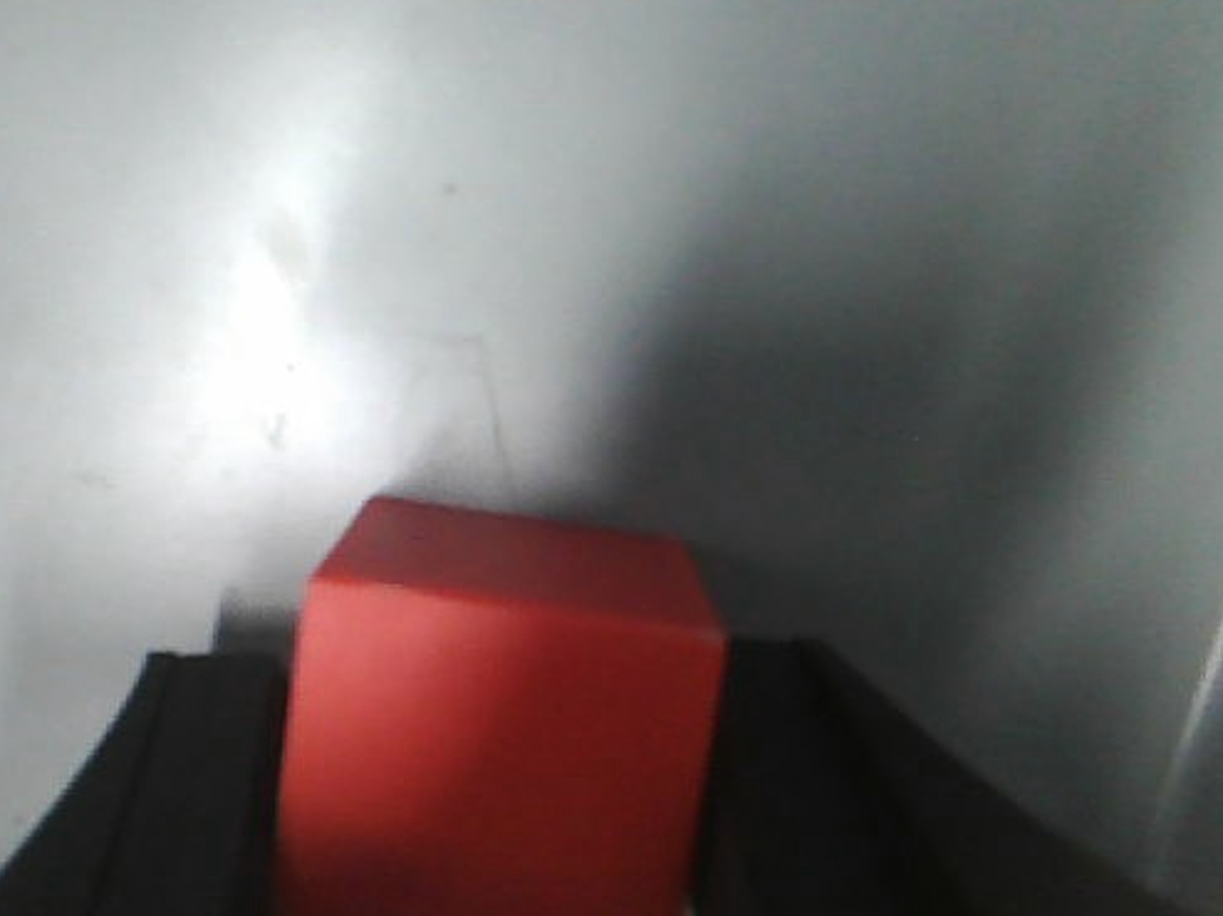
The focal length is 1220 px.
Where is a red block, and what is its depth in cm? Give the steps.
Pixel: (508, 687)
Opposite edges: (289, 729), (698, 789)
Span in the image = √((698 − 289)² + (789 − 729)²) = 413 px
Real span ≈ 3.3 cm
Distance from the camera = focal length × real span / span in the image = 1220 × 3.3 / 413 = 9.7 cm
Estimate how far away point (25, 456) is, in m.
0.140
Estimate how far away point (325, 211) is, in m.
0.135
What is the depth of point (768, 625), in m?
0.134
